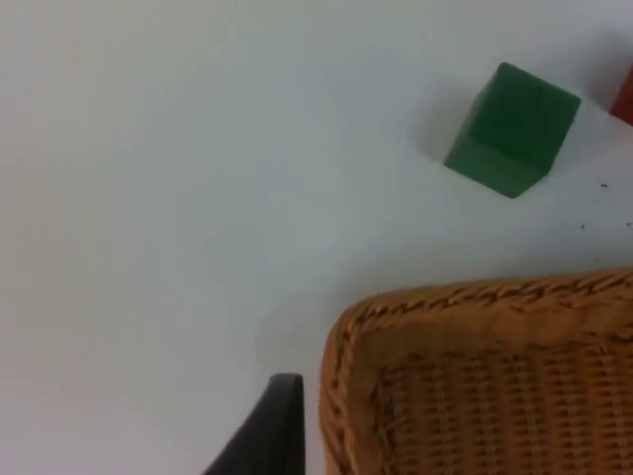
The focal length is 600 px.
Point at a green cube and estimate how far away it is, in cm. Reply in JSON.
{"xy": [508, 142], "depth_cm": 32.7}
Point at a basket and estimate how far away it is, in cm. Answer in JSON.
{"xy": [496, 376], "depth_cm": 33.7}
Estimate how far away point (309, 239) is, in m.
0.358
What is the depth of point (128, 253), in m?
0.352
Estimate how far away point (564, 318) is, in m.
0.311
